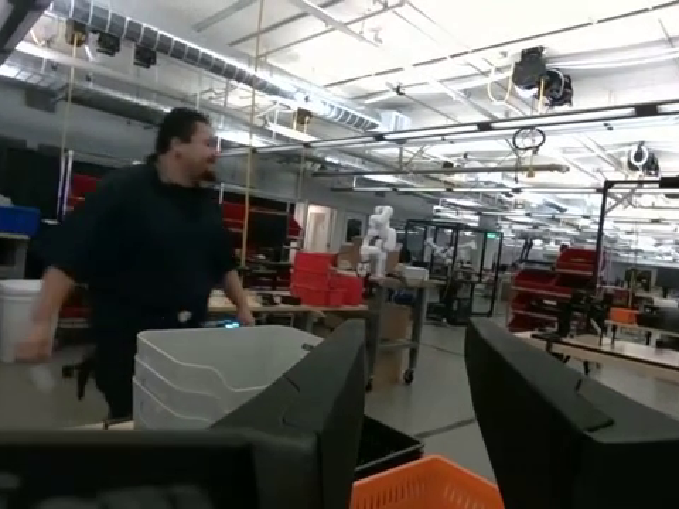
[request] Tell me how far into the scene the spot at (419,181) sits, measured from the camera. (in m) Tell me briefly.
[reply] The depth of the spot at (419,181) is 5.16m.
[request] For this image, determine the depth of the spot at (253,48). (in m) Use a full sentence.
[reply] As far as I can tell, the spot at (253,48) is 3.98m from the camera.
[request] What's the camera depth reading for the spot at (54,200) in m? Use a full sentence.
[reply] Looking through the camera, the spot at (54,200) is about 3.70m away.
